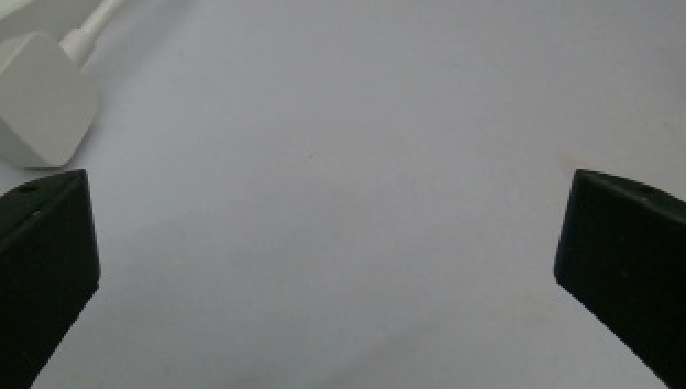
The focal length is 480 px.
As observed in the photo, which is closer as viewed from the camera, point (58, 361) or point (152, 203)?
point (58, 361)

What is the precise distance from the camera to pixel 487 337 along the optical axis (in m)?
0.164

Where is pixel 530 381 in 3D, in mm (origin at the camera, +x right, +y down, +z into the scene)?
(59, 59, 158)

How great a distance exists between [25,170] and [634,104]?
30.6cm

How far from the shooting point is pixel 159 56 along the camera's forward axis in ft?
0.670

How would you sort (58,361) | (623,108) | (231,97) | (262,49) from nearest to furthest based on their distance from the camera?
(58,361) < (231,97) < (262,49) < (623,108)

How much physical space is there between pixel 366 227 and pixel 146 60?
12.0cm

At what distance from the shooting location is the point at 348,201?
18.3 centimetres

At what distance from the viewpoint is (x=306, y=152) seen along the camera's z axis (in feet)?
0.628

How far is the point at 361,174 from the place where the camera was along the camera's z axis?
192 mm

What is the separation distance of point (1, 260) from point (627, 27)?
39.8 centimetres

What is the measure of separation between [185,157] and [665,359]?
5.89 inches

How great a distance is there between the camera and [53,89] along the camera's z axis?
14.7cm

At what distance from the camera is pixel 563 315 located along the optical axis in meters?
0.178

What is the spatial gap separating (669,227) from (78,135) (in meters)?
0.162

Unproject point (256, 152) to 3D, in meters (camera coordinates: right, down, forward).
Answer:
(-0.034, -0.016, 0.184)

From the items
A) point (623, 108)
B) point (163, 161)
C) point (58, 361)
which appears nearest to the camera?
point (58, 361)

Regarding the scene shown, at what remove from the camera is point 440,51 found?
264mm

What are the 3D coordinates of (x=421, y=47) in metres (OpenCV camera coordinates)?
(0.042, -0.080, 0.262)

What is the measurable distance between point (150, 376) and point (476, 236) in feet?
0.412

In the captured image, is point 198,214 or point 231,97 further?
point 231,97

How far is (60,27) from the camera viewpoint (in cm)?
19.0

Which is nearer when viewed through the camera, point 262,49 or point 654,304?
point 654,304
